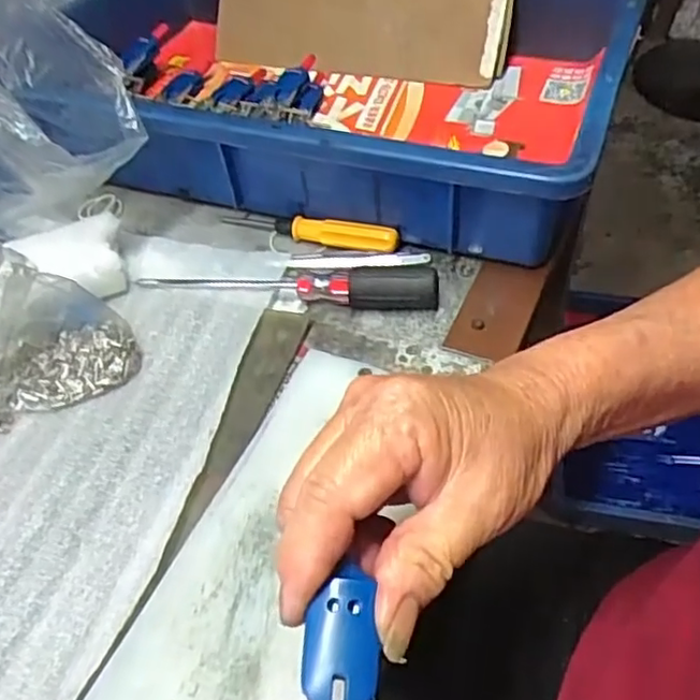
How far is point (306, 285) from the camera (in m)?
0.383
